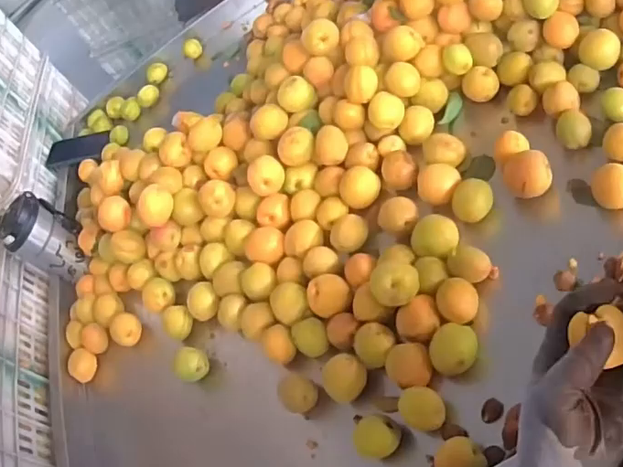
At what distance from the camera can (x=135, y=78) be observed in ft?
3.73

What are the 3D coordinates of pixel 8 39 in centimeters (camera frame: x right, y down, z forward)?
(-77.4, -44.5, 116.4)

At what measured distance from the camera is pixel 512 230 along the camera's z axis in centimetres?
57.9

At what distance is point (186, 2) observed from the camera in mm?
1195

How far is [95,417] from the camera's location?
759mm

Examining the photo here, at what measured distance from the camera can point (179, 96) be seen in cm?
112.2

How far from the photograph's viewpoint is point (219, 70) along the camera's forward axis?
3.653 feet

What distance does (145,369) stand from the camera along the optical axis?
2.473 feet

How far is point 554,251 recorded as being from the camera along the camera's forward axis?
1.803ft

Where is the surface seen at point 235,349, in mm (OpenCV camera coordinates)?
(-96, 138, 671)

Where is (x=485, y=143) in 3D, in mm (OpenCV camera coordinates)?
(203, -108, 636)

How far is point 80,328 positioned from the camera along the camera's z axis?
80.4 cm
